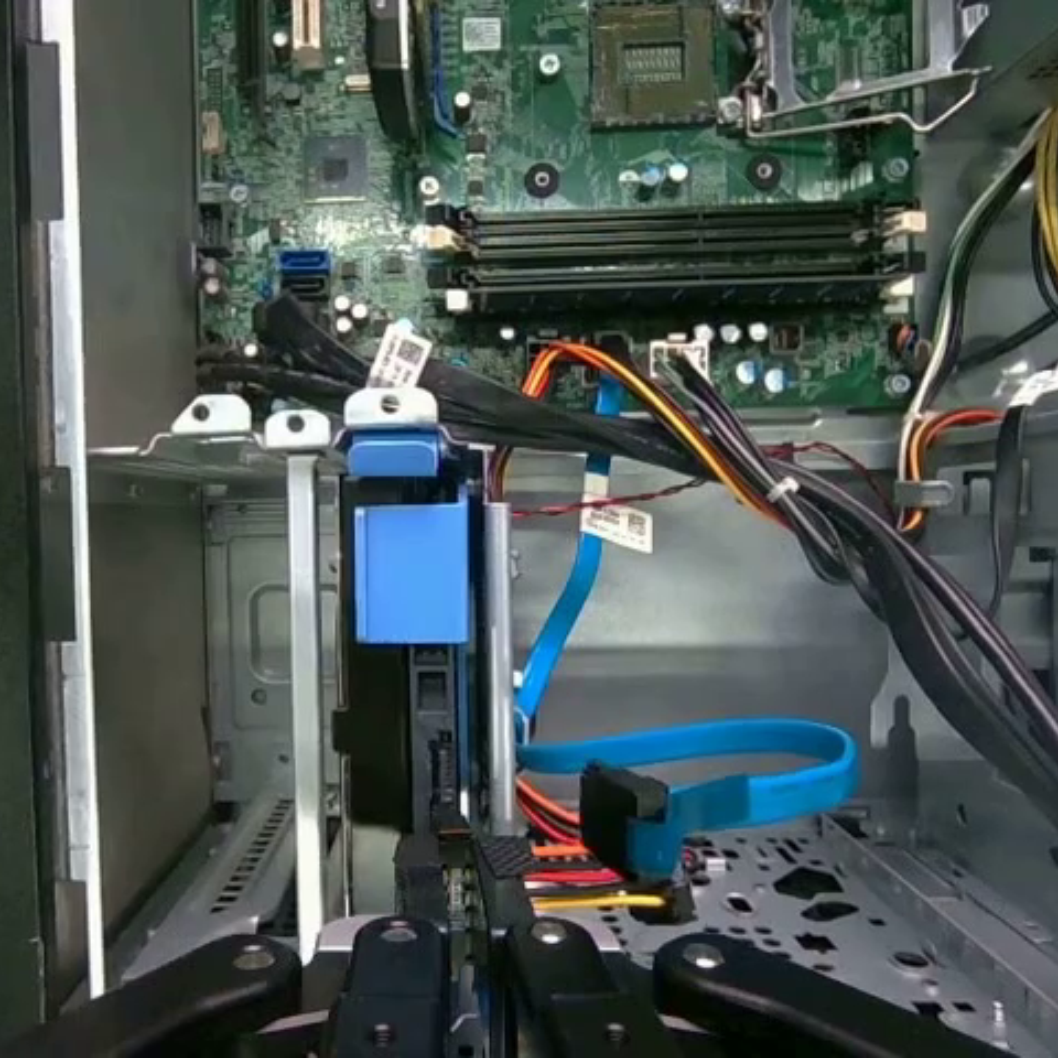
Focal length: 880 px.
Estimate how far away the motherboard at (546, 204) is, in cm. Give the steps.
Real span: about 23.9 cm
Edge pixels: (201, 204), (913, 204)
Apparent span = 913 - 201 = 712 px
Depth = focal length * real span / apparent span = 880 * 23.9 / 712 = 29.5 cm
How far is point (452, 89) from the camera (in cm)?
30.2
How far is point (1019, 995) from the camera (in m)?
0.20
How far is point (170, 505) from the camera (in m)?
0.28
